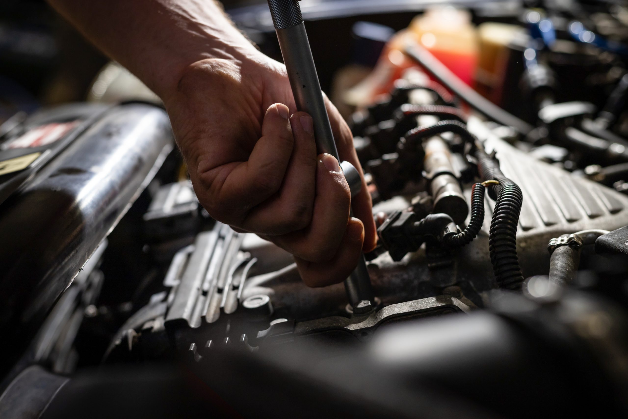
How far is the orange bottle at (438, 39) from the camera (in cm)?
107.8
